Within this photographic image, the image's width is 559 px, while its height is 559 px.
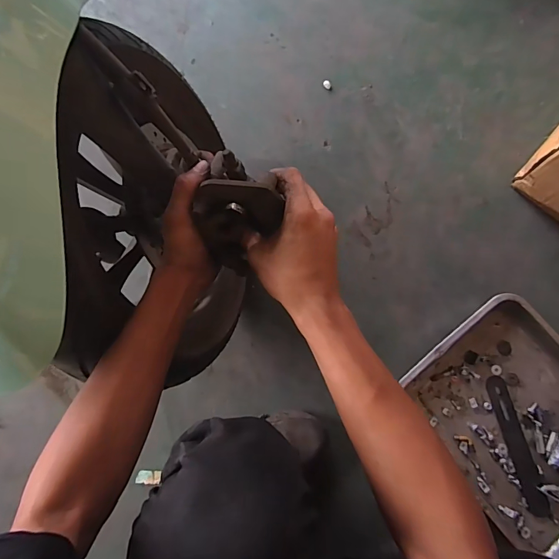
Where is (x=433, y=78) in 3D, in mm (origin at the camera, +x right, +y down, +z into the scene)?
(308, -402, 764)

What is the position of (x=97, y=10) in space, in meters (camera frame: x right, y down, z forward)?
(-0.381, -0.562, 0.816)

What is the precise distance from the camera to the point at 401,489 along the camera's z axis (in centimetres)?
31.0

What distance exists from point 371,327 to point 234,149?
0.428m

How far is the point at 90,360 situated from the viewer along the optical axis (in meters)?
0.389

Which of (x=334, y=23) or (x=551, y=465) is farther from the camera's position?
(x=334, y=23)

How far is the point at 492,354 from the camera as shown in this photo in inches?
27.04

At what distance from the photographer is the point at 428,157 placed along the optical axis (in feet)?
2.428

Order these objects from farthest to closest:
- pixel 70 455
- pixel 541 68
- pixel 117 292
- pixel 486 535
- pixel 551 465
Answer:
pixel 541 68, pixel 551 465, pixel 117 292, pixel 70 455, pixel 486 535

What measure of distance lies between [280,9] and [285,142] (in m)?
0.299

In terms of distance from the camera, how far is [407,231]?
2.393 feet

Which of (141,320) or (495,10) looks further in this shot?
(495,10)

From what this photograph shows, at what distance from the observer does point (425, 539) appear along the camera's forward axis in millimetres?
299

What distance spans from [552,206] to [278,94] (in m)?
0.552

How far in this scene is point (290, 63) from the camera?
78.9cm

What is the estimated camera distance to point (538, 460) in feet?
2.149

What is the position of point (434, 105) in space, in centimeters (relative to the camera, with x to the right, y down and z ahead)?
(30.6, -34.1, 75.2)

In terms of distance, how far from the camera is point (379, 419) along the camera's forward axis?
1.059 ft

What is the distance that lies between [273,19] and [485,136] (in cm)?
49.3

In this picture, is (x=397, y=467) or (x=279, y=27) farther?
(x=279, y=27)

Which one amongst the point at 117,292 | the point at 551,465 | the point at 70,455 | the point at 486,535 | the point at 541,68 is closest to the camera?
the point at 486,535

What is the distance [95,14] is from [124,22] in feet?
0.193

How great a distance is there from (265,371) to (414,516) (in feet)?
1.409
